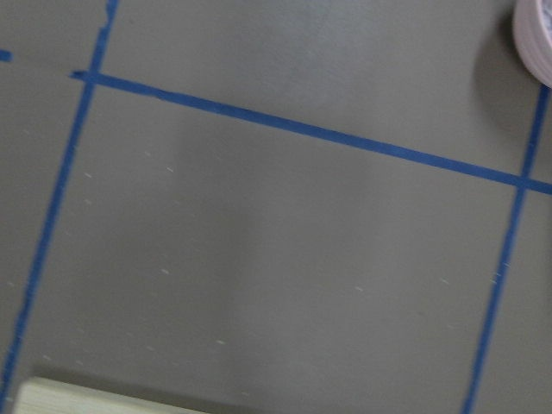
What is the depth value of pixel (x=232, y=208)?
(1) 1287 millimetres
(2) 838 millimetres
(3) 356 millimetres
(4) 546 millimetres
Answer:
3
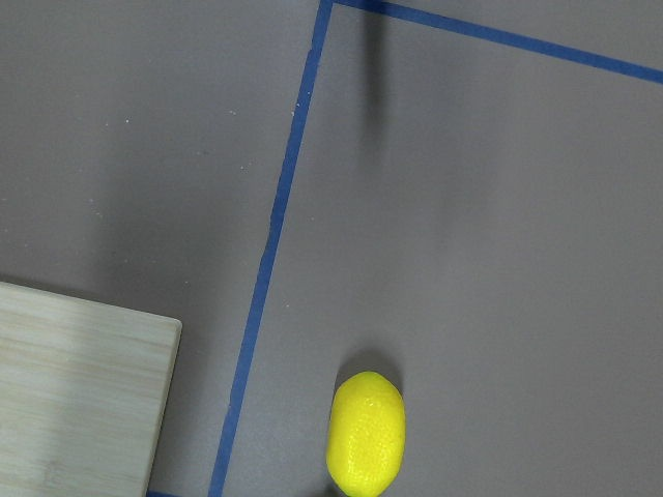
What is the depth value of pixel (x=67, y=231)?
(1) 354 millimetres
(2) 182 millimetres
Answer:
1
